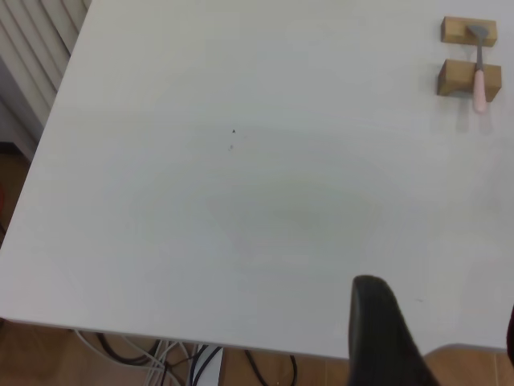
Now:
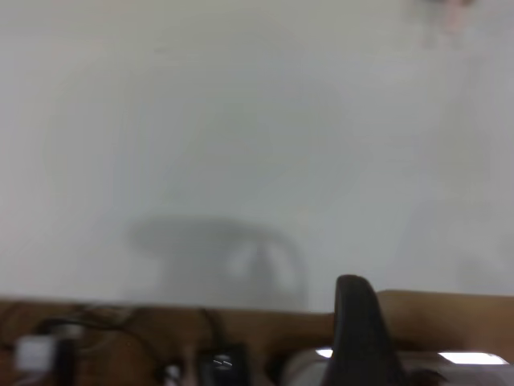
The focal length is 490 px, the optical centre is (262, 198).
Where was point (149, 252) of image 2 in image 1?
[224, 294]
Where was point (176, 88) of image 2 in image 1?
[258, 159]
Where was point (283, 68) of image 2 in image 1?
[350, 146]
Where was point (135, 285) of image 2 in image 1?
[209, 324]
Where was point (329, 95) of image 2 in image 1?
[391, 167]
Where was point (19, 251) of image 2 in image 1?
[108, 287]
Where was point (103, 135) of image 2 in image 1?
[193, 193]
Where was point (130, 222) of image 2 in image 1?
[209, 266]
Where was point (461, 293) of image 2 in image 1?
out of view
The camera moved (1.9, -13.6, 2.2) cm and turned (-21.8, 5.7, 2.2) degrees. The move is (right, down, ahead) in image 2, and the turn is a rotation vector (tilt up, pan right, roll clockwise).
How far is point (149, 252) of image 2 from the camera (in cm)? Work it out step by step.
Same point in image 1: (224, 294)
Lens distortion: small
Corrected for the turn = (224, 294) rotated by (21.8, -5.7, -2.2) degrees = (174, 108)
Shift in y = 108 - 252 = -144 px
Pixels from centre = 108 - 198 = -90 px
Depth = (focal length * move down - pixels from centre * move ahead) / shift = (490 * (-13.6) - (-90) * 2.2) / (-144) = (-6664 - (-198)) / (-144) = -6466 / (-144) = 44.9 cm
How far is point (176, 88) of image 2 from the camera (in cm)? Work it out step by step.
Same point in image 1: (258, 159)
Lens distortion: small
Corrected for the turn = (258, 159) rotated by (21.8, -5.7, -2.2) degrees = (200, -45)
Shift in y = -45 - 88 = -133 px
Pixels from centre = -45 - 198 = -243 px
Depth = (focal length * move down - pixels from centre * move ahead) / shift = (490 * (-13.6) - (-243) * 2.2) / (-133) = (-6664 - (-534.6)) / (-133) = -6129.4 / (-133) = 46.1 cm
